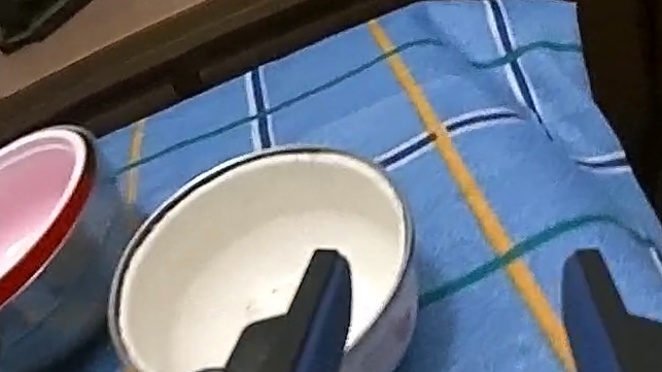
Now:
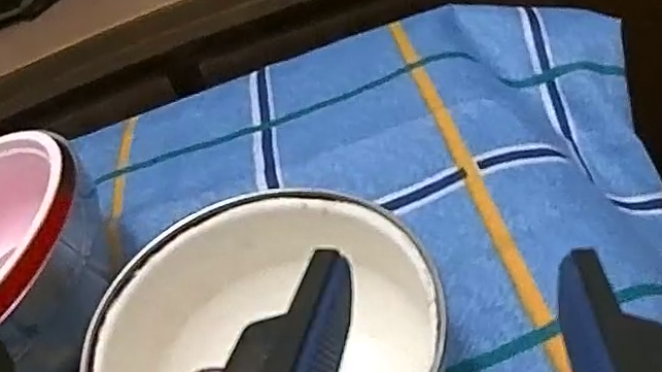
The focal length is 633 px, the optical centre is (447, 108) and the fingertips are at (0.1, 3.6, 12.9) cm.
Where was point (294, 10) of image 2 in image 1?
[282, 16]
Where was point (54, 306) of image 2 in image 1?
[79, 270]
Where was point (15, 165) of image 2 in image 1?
[42, 159]
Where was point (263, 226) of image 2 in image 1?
[262, 182]
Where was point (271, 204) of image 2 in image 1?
[268, 161]
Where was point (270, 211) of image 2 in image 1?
[267, 167]
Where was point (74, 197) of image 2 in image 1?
[96, 180]
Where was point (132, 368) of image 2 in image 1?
[153, 310]
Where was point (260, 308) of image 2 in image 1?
[263, 268]
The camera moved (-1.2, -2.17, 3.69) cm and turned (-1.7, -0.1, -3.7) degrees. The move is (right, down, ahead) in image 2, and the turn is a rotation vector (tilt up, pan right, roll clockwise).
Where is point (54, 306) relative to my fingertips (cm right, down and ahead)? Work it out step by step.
Match in image 1: (79, 270)
Lens distortion: too large to triangulate
Depth ≈ 17.0 cm
Right of the camera ≈ -12.9 cm
Down from the camera ≈ 6.5 cm
Offset = (right, down, depth) - fingertips = (-12.9, 6.5, 17.0) - (0.1, 3.6, 12.9) = (-13.0, 2.9, 4.1) cm
Is that point where the fingertips would close? no
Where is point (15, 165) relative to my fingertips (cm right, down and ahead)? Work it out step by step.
Match in image 1: (42, 159)
Lens distortion: too large to triangulate
Depth ≈ 22.4 cm
Right of the camera ≈ -18.5 cm
Down from the camera ≈ 2.4 cm
Offset = (right, down, depth) - fingertips = (-18.5, 2.4, 22.4) - (0.1, 3.6, 12.9) = (-18.6, -1.2, 9.5) cm
Is that point where the fingertips would close? no
